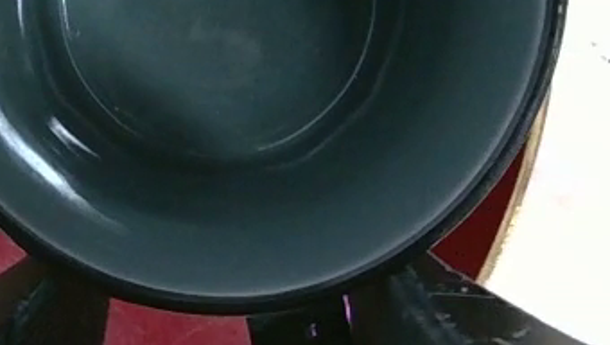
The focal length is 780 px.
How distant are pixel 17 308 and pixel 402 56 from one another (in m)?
0.060

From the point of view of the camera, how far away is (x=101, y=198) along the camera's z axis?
0.098m

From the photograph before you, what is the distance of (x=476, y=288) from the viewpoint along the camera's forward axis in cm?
10.5

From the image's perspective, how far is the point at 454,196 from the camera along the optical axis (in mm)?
97

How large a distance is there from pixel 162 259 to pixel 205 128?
0.084ft

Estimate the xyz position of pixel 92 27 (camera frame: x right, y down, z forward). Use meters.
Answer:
(-0.031, -0.021, 0.110)

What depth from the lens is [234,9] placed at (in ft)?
0.371

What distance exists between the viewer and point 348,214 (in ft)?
0.330

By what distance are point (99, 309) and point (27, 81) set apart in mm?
42

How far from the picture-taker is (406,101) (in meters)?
0.105

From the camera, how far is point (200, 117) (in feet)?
0.374

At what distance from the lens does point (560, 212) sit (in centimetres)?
20.9

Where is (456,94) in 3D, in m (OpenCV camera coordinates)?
(0.019, -0.010, 0.099)

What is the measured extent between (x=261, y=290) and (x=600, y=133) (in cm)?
13.9

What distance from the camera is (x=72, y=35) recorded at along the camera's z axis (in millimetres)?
109

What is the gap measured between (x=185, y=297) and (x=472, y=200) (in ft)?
0.121

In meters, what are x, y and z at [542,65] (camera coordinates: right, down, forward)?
(0.028, -0.013, 0.095)
